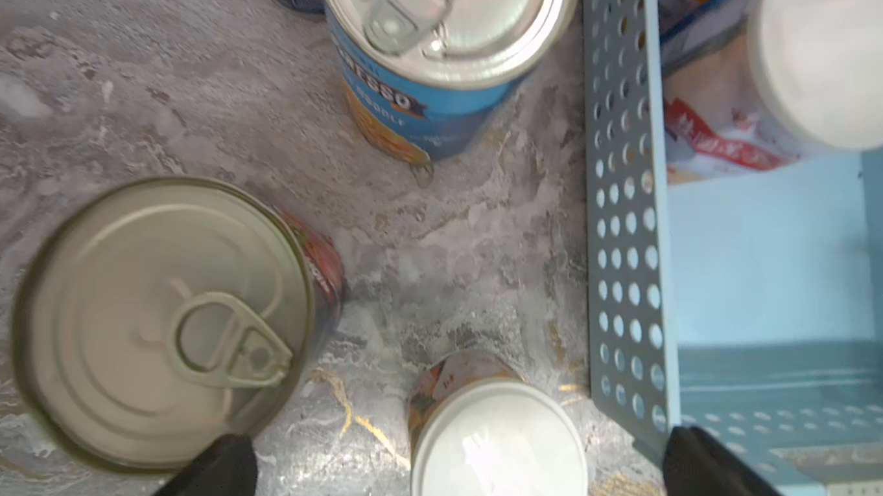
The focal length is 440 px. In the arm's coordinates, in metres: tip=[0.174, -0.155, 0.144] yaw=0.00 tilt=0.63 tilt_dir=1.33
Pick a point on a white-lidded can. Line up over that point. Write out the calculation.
White-lidded can: at (499, 463)
Where the gripper would land: (415, 339)
Offset right in the image ≈ 0.024 m
Offset up in the image ≈ -0.029 m
Image right, in the arm's axes = (cos(yaw), sin(yaw)) = (cos(0.00), sin(0.00)) = (1.000, 0.000)
Image up, in the arm's axes = (-sin(yaw), cos(yaw)) = (0.000, 1.000)
Move = offset right × image right + offset up × image up = 0.024 × (1.000, 0.000) + (-0.029) × (0.000, 1.000) = (0.024, -0.029) m
Goal = tip + move = (0.174, -0.155) + (0.024, -0.029) = (0.198, -0.184) m
Length of the move = √(0.024² + (-0.029)²) = 0.038 m
Lined up to begin with (within 0.02 m)? 0.038 ≥ 0.02, so no
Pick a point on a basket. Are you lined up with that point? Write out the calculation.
Basket: at (776, 291)
Where the gripper would land: (415, 339)
Offset right in the image ≈ 0.216 m
Offset up in the image ≈ 0.020 m
Image right, in the arm's axes = (cos(yaw), sin(yaw)) = (cos(0.00), sin(0.00)) = (1.000, 0.000)
Image up, in the arm's axes = (-sin(yaw), cos(yaw)) = (0.000, 1.000)
Move = offset right × image right + offset up × image up = 0.216 × (1.000, 0.000) + 0.020 × (0.000, 1.000) = (0.216, 0.020) m
Goal = tip + move = (0.174, -0.155) + (0.216, 0.020) = (0.390, -0.135) m
Length of the move = √(0.216² + 0.020²) = 0.217 m
Lined up (within 0.02 m)? 0.217 ≥ 0.02, so no
